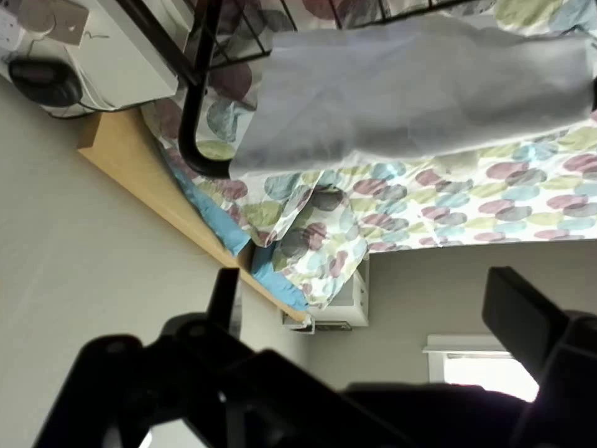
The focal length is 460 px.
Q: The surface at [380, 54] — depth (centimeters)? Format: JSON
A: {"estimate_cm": 29.5}
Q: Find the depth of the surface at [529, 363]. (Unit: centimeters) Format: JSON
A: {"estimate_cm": 13.6}
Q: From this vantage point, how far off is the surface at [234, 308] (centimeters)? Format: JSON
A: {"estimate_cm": 13.0}
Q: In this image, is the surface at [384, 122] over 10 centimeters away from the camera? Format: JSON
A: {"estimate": true}
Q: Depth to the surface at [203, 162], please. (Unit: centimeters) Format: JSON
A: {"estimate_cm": 34.1}
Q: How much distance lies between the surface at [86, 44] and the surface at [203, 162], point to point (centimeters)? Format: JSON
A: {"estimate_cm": 77.1}
